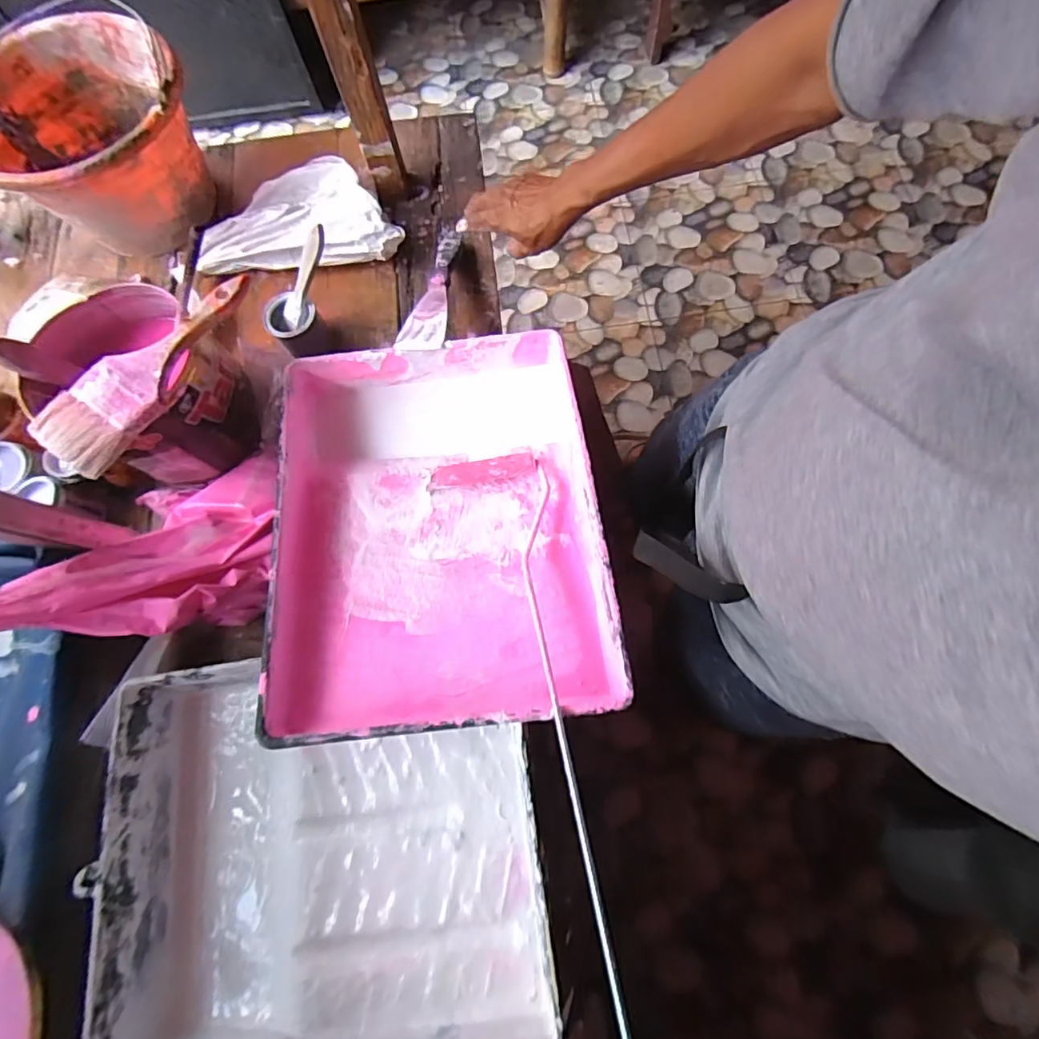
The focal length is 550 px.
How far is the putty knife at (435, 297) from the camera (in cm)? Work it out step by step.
Opposite edges: (466, 220), (409, 350)
True size across the view ~ 16.1 cm
Size in pixels = sqrt((466 - 409)**2 + (350 - 220)**2) = 142 px
Distance from the camera = focal length * true size / size in pixels = 550 * 16.1 / 142 = 62.4 cm
